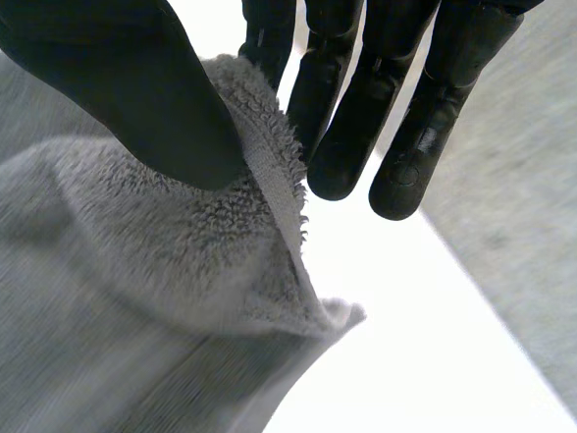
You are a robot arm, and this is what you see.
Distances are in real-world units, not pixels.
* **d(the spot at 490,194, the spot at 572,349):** 24.6 centimetres
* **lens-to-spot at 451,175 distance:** 65.8 centimetres
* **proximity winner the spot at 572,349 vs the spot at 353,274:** the spot at 353,274
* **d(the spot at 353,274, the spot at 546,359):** 36.6 centimetres
